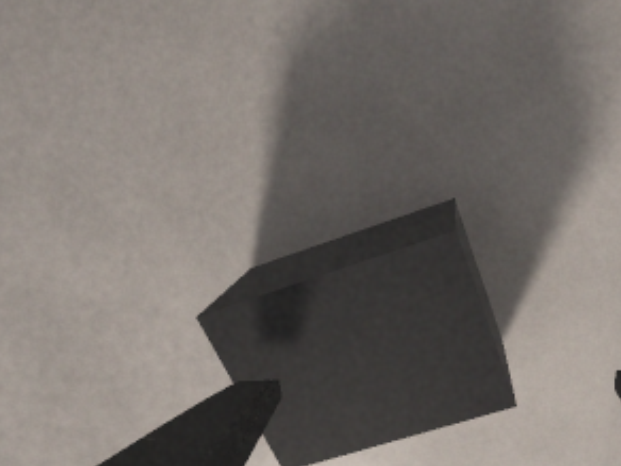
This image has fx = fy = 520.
[request] The block at (366, 337) closer than 0.13 meters to the lens?
[reply] yes
[request] Measure the block at (366, 337) to the surface at (162, 213), straight line. (Unit: m) No need to be exact.
[reply] 0.06 meters
[request] Say which is more distant from the camera: the surface at (460, 137) or the surface at (1, 205).
[reply] the surface at (1, 205)
[request] How far does the surface at (113, 39) lie from the point of view of this shot? (Unit: m) No need to be exact.
[reply] 0.13 meters
[request] At what distance from the camera does the surface at (162, 213) appear? (Unit: m) No need to be exact.
[reply] 0.14 meters
[request] Less than 0.3 meters between the lens and the surface at (128, 158)?
[reply] yes
[request] What depth would a depth sensor at the camera report for the surface at (52, 281)? (Unit: m) No need to be exact.
[reply] 0.15 meters
[request] Measure the straight-line distance from the surface at (128, 158) to the surface at (460, 137). (Unit: m) No need to be exact.
[reply] 0.08 meters
